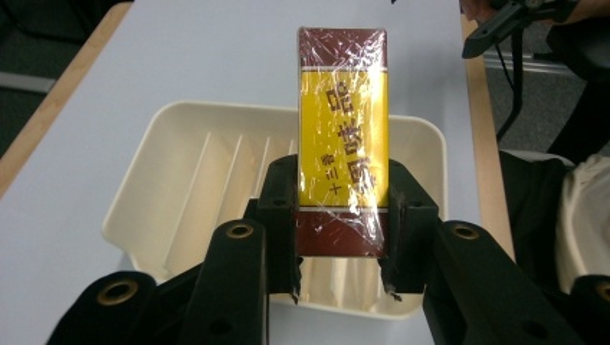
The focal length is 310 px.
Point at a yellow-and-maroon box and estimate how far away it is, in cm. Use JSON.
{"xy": [344, 147], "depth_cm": 9.0}
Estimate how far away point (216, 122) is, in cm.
27.7
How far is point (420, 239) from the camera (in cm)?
7.8
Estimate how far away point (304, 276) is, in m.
0.273
